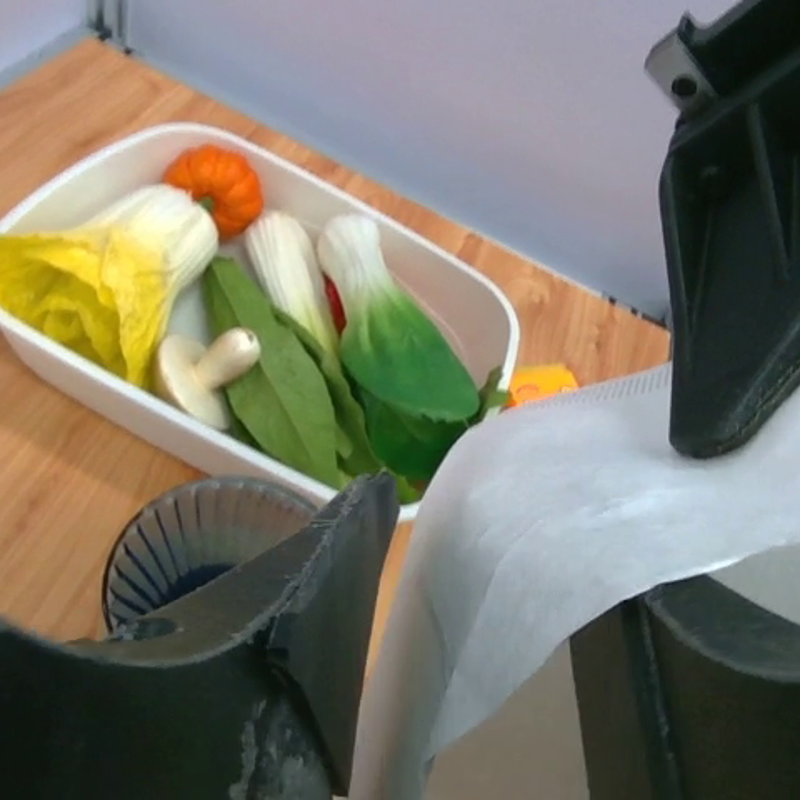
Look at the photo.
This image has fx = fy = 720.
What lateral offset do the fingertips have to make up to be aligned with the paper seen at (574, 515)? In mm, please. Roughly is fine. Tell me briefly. 18 millimeters to the right.
